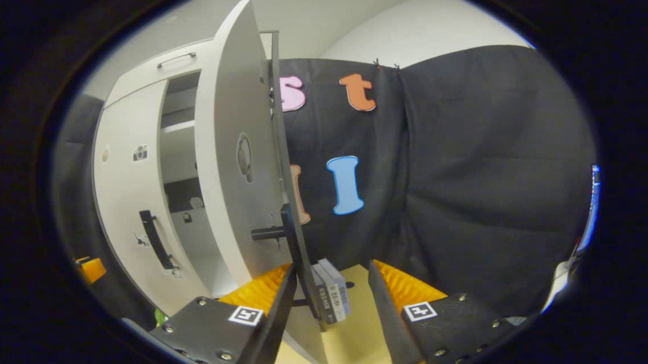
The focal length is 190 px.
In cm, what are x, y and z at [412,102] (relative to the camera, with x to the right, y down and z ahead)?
(64.6, -67.4, 111.9)

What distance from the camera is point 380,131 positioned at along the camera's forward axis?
3.826 ft

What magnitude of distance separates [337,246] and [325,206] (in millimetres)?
337

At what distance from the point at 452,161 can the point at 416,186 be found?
362 mm

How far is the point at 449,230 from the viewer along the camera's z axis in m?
0.958

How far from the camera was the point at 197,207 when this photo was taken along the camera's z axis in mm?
604

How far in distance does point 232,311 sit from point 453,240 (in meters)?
1.289

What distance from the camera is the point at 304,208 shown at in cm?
106.1

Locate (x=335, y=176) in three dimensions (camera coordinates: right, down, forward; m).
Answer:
(0.071, -0.040, 1.087)

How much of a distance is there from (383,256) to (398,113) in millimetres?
1256

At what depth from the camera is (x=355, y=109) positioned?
3.614ft

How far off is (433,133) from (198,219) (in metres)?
1.403

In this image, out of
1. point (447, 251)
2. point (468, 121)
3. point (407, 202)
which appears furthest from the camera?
point (407, 202)

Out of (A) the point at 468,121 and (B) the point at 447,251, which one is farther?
(B) the point at 447,251

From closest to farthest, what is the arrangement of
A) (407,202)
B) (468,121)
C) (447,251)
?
(468,121) < (447,251) < (407,202)

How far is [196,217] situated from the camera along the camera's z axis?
60.2 centimetres

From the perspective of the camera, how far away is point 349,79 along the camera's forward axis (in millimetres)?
1072

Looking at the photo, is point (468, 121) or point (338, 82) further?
point (338, 82)

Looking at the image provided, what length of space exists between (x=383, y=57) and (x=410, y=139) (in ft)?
3.198

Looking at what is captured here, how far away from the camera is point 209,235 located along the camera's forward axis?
62.5 centimetres

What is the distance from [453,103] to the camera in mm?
815

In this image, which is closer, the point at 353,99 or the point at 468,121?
the point at 468,121

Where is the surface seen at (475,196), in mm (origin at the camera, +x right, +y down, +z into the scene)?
(860, 86, 781)
